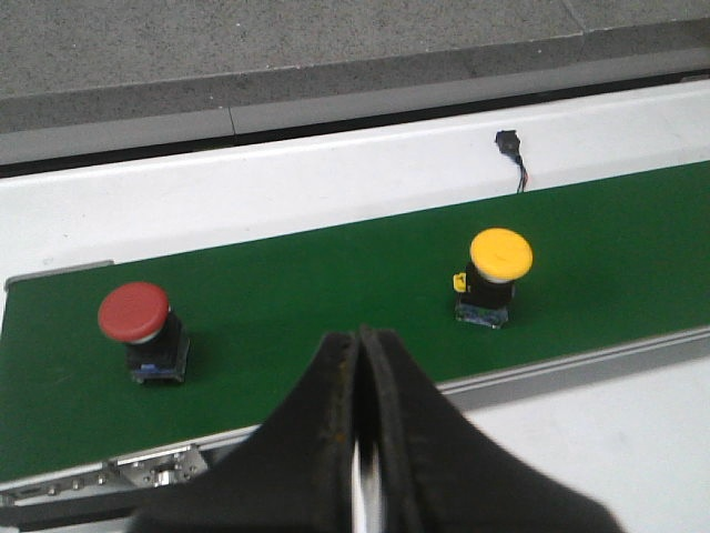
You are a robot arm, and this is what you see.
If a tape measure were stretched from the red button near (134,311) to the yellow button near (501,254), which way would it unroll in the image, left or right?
Right
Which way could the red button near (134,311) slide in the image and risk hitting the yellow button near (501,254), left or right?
Right
